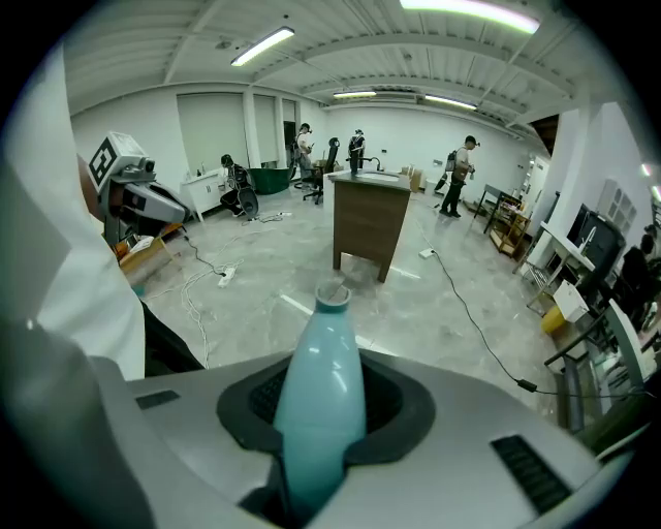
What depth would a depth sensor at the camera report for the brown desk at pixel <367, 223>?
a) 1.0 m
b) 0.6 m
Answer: a
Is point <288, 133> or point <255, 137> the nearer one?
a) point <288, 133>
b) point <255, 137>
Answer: b
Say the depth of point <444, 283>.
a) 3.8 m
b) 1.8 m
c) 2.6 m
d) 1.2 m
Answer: d
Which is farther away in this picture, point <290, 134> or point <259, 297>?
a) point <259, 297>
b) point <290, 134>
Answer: b
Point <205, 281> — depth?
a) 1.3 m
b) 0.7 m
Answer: a
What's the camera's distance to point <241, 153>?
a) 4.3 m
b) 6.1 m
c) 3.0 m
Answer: c
